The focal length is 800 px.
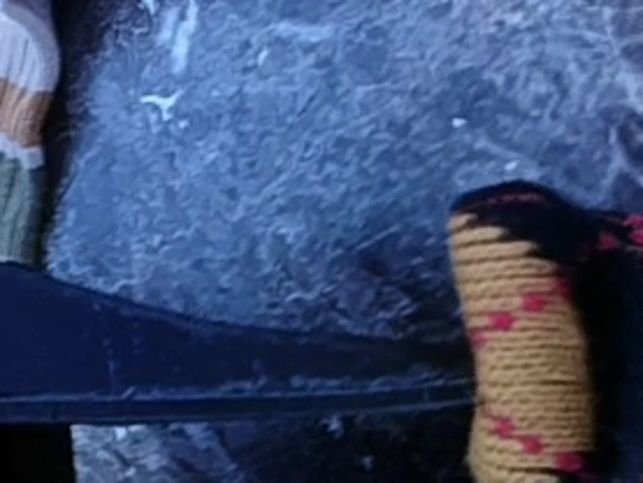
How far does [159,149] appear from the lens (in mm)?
174

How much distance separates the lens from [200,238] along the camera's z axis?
0.158m

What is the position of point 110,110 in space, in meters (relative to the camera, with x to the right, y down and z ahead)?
(-0.054, -0.033, 0.195)

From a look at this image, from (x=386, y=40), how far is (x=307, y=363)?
60mm

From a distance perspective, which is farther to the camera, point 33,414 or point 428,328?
point 428,328

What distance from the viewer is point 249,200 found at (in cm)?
14.7

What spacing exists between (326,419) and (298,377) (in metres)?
0.043

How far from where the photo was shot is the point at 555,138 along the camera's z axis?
0.327 ft

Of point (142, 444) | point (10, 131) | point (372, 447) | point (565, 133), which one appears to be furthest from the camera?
point (10, 131)

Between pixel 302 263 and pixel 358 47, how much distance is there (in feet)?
0.123

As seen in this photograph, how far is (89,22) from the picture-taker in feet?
0.698

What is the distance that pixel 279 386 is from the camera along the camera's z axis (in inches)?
3.40

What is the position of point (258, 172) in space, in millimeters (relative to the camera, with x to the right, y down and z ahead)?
(-12, -13, 146)

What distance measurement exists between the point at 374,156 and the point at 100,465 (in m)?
0.112

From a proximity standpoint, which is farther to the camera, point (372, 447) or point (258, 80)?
point (258, 80)

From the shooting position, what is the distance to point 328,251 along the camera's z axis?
130 millimetres

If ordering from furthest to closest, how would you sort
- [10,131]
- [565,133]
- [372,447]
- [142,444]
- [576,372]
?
1. [10,131]
2. [142,444]
3. [372,447]
4. [565,133]
5. [576,372]

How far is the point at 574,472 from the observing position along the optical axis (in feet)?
0.241

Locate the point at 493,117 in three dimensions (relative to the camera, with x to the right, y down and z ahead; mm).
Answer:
(24, -17, 108)

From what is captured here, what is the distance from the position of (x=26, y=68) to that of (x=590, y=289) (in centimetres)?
20.0

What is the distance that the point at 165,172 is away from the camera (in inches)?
6.74

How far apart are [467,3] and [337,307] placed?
0.170 feet

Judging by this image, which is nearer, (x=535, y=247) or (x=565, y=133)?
(x=535, y=247)
